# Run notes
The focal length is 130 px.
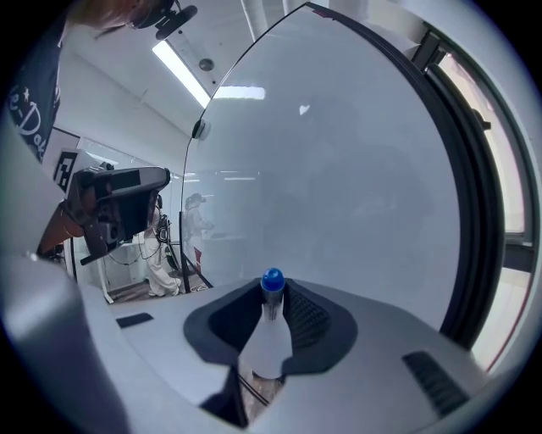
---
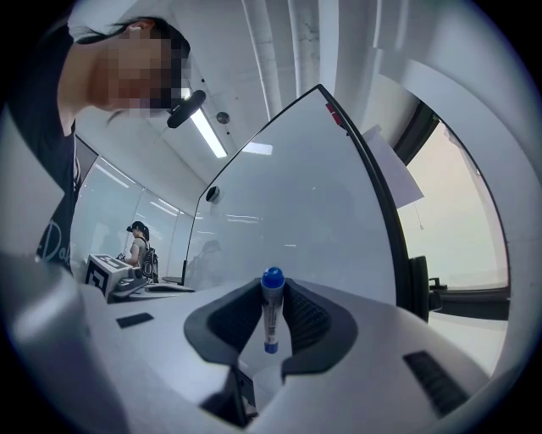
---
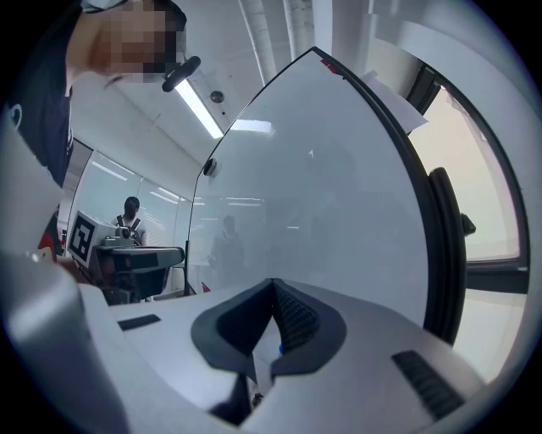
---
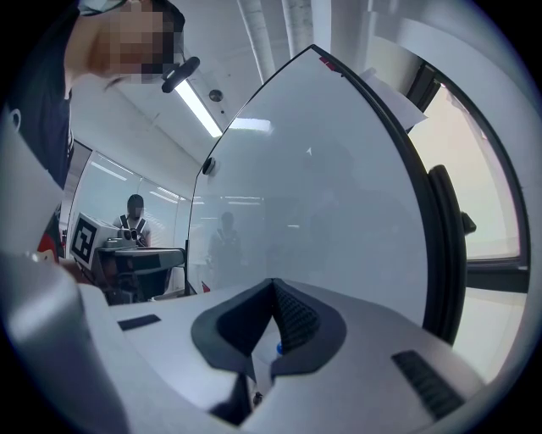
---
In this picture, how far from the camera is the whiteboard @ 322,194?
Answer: approximately 17.2 centimeters
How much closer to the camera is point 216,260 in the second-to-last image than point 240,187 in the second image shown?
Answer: 7.2 centimeters
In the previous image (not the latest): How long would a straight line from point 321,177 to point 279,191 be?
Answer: approximately 8.5 centimeters
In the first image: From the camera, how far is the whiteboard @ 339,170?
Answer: approximately 11.2 centimeters
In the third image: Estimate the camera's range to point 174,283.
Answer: approximately 235.9 centimeters
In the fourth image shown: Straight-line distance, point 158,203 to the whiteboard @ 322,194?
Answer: approximately 327.4 centimeters
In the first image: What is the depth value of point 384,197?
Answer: approximately 8.4 centimeters
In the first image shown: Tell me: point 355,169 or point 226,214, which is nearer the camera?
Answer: point 355,169
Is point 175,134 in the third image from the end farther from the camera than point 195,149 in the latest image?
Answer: no
